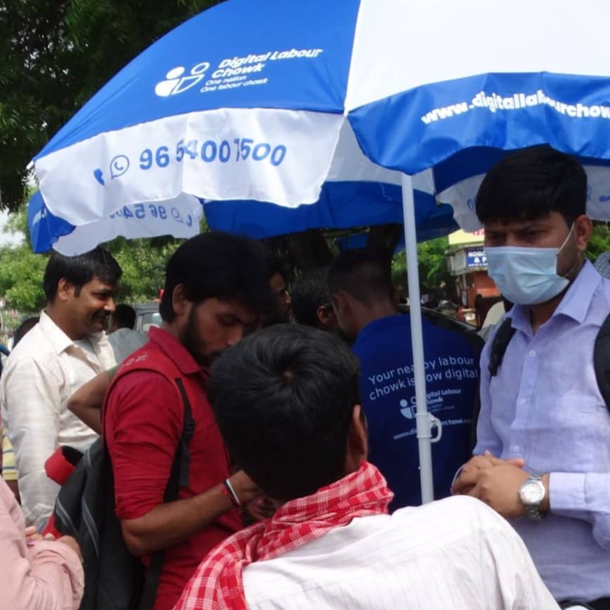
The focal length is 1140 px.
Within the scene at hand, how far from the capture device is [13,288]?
69.7 meters

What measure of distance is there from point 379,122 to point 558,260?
0.54 meters

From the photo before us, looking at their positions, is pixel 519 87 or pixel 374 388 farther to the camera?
pixel 374 388

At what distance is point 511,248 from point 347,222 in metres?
2.23

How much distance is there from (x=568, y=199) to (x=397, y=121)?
494mm

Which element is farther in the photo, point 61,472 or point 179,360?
point 61,472

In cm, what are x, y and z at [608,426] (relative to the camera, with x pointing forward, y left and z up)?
(256, -68, -27)

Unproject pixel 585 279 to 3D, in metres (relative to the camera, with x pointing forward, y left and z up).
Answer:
(2.68, -0.65, 0.06)

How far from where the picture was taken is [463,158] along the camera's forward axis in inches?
157

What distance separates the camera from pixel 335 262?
3.84m

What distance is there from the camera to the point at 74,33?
9.36 m

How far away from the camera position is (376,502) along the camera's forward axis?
1703 millimetres

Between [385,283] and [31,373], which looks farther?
[31,373]

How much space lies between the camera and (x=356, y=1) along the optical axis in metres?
2.98

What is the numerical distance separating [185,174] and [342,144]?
1.23 meters

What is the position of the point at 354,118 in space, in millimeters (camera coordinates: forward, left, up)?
(2542, -107, 408)

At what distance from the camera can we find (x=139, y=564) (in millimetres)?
3154

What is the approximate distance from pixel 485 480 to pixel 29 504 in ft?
7.84

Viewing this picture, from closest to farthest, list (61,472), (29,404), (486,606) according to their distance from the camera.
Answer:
(486,606), (61,472), (29,404)

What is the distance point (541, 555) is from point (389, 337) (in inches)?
41.2

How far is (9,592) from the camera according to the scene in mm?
2224

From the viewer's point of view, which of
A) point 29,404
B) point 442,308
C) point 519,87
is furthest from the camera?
point 442,308

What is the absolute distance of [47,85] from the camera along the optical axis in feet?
34.3
